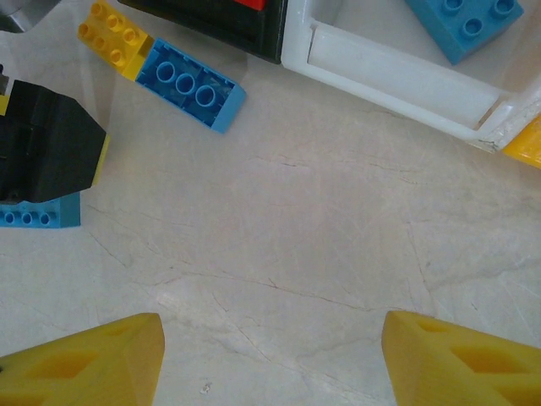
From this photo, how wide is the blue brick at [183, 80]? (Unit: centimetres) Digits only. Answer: 3.1
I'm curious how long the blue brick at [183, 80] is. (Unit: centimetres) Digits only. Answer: 6.7
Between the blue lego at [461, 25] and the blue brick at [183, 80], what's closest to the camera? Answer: blue lego
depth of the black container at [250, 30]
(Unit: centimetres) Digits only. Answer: 17.9
